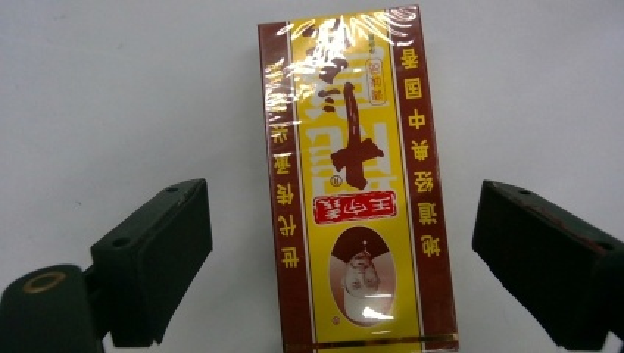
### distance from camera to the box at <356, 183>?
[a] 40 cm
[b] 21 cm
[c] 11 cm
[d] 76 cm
c

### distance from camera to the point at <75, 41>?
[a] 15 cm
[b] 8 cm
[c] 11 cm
a

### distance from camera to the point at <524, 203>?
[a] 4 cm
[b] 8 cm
b

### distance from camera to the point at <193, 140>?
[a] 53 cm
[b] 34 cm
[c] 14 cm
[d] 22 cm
c

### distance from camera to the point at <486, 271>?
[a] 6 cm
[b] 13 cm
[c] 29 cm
b

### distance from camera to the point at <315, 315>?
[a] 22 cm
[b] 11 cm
b

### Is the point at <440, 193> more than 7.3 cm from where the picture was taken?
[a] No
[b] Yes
b

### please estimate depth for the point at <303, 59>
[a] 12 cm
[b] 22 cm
a

